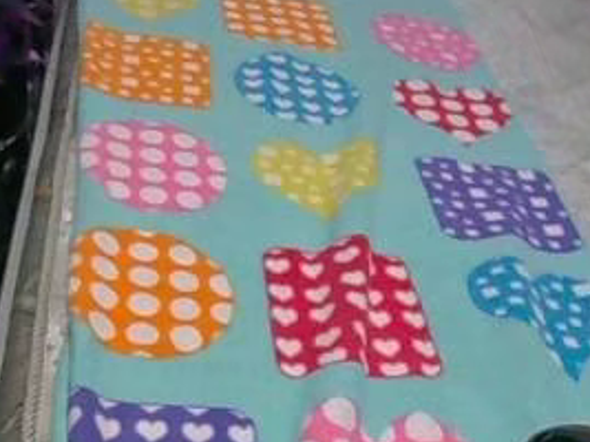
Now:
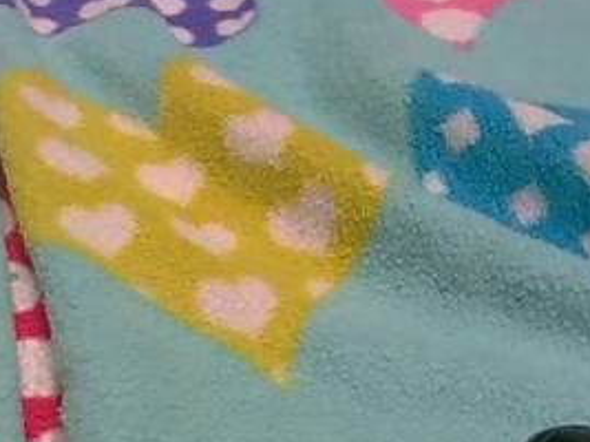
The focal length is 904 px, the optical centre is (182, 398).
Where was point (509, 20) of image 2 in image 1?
out of view
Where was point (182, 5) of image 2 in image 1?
out of view
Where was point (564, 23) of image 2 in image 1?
out of view
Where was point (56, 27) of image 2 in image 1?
out of view
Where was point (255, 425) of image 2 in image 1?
out of view
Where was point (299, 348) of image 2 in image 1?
out of view
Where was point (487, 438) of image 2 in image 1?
out of view
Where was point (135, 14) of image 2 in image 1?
out of view
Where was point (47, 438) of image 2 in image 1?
out of view
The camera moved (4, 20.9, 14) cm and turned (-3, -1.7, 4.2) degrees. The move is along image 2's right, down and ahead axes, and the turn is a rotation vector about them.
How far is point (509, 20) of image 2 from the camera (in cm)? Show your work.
Same point in image 1: out of view, so can't triangulate
Estimated depth ≈ 36.1 cm
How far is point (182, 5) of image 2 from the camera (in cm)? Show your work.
Same point in image 1: out of view, so can't triangulate
Estimated depth ≈ 34.2 cm
